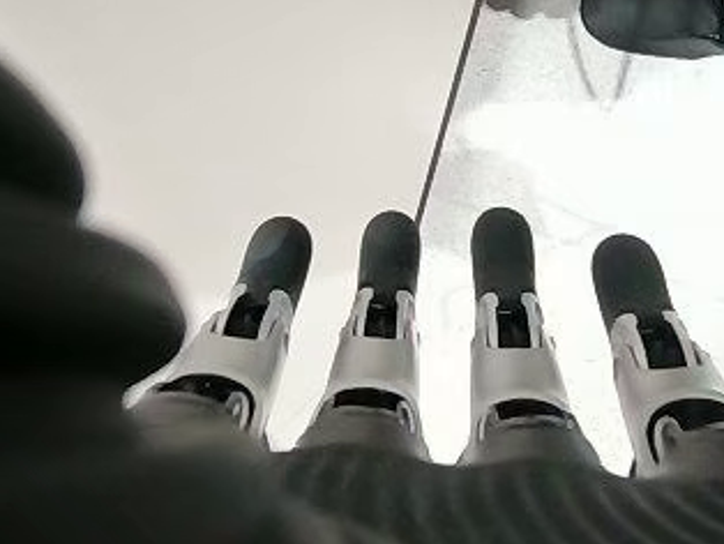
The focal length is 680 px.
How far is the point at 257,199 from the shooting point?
306 mm

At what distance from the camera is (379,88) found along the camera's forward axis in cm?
37.7

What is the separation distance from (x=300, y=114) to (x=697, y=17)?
0.303 m

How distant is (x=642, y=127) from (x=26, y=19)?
0.445 metres

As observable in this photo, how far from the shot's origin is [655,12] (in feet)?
1.507

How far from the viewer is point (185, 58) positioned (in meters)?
0.231

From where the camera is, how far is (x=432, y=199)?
578 millimetres

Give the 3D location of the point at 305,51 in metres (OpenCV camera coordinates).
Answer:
(-0.024, -0.096, 0.297)

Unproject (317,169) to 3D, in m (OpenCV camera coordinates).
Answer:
(-0.023, -0.053, 0.348)

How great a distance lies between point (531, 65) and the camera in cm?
52.0

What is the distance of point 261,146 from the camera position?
0.294 metres

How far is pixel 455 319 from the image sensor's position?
599mm

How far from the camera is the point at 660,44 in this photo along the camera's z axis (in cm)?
47.1

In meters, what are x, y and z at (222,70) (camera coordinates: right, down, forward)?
(-0.050, -0.074, 0.250)
